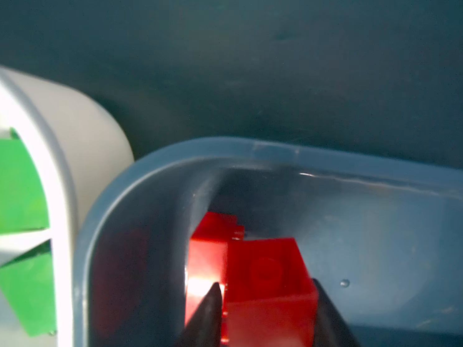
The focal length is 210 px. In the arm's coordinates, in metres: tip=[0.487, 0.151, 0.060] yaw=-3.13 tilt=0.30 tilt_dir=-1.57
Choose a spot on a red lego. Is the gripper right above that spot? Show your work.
Red lego: pixel (267, 275)
Going straight down, the gripper lands at: (257, 292)
Error right in the image ≈ 0.003 m
Error up in the image ≈ 0.018 m
Image right, in the arm's axes = (cos(yaw), sin(yaw)) = (cos(-3.13), sin(-3.13)) = (-1.000, -0.012)
Image up, in the arm's axes = (-sin(yaw), cos(yaw)) = (0.012, -1.000)
Move = error right · image right + error up · image up = 0.003 · (-1.000, -0.012) + 0.018 · (0.012, -1.000) = (-0.003, -0.018) m
Goal = tip + move = (0.487, 0.151) + (-0.003, -0.018) = (0.484, 0.133) m
Length of the move = √((-0.003)² + (-0.018)²) = 0.018 m
Lined up (within 0.02 m)? 0.018 < 0.02, so yes
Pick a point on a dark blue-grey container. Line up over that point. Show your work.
Dark blue-grey container: pixel (153, 155)
Going straight down, the gripper lands at: (257, 292)
Error right in the image ≈ -0.029 m
Error up in the image ≈ 0.060 m
Image right, in the arm's axes = (cos(yaw), sin(yaw)) = (cos(-3.13), sin(-3.13)) = (-1.000, -0.012)
Image up, in the arm's axes = (-sin(yaw), cos(yaw)) = (0.012, -1.000)
Move = error right · image right + error up · image up = -0.029 · (-1.000, -0.012) + 0.060 · (0.012, -1.000) = (0.030, -0.060) m
Goal = tip + move = (0.487, 0.151) + (0.030, -0.060) = (0.517, 0.091) m
Length of the move = √(0.030² + (-0.060)²) = 0.067 m
Lined up to begin with (within 0.02 m)? 0.067 ≥ 0.02, so no
